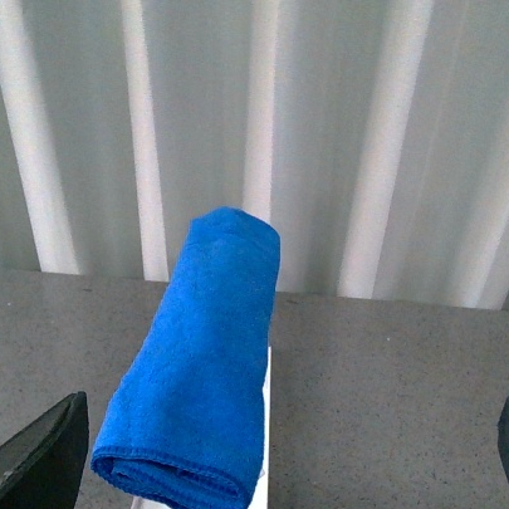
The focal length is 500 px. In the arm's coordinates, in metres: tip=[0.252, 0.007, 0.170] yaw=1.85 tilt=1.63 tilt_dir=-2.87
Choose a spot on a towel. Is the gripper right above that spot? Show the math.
Towel: pixel (200, 365)
Where the gripper would land: below the picture
Offset right in the picture ≈ -0.032 m
Offset up in the picture ≈ 0.186 m
Picture right, in the arm's axes = (cos(yaw), sin(yaw)) = (cos(1.85), sin(1.85)) = (-0.276, 0.961)
Picture up, in the arm's axes = (-sin(yaw), cos(yaw)) = (-0.961, -0.276)
Move = offset right × picture right + offset up × picture up = -0.032 × (-0.276, 0.961) + 0.186 × (-0.961, -0.276) = (-0.170, -0.082) m
Goal = tip + move = (0.252, 0.007) + (-0.170, -0.082) = (0.082, -0.075) m
Length of the move = √((-0.170)² + (-0.082)²) = 0.189 m
Lined up (within 0.02 m)? 0.189 ≥ 0.02, so no
